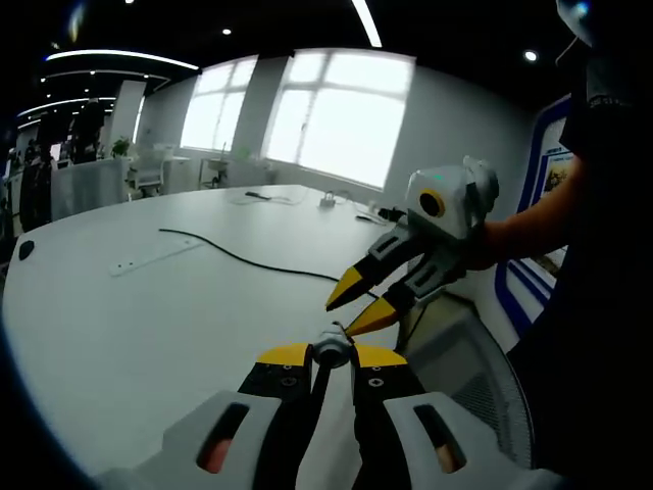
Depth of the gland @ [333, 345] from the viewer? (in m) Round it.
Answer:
approximately 0.1 meters
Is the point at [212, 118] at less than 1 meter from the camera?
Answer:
no
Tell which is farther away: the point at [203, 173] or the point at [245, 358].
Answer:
the point at [203, 173]
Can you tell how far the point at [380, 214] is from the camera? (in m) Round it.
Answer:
approximately 1.7 meters
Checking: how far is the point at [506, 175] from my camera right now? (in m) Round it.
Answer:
approximately 1.7 meters
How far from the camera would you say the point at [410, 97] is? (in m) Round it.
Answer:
approximately 2.0 meters
